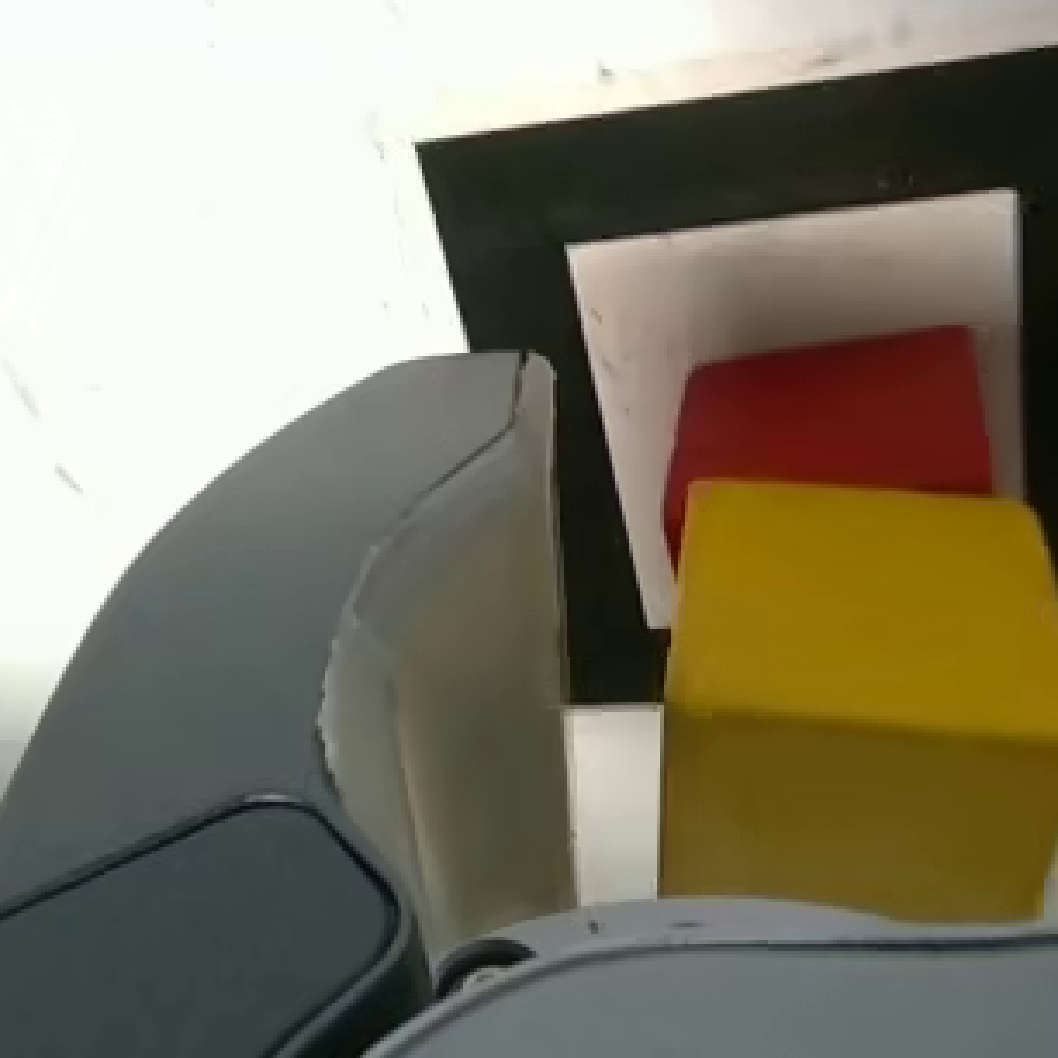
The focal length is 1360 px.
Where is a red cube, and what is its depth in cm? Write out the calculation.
Position in the image: (886, 406)
Edges: (673, 465), (981, 401)
Apparent size = √((981 − 673)² + (465 − 401)²) = 315 px
Real size ≈ 4.0 cm
Depth = focal length × real size ÷ apparent size = 1360 × 4.0 ÷ 315 = 17.3 cm
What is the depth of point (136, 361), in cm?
21.8
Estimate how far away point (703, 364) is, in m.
0.199
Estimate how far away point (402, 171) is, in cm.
19.1
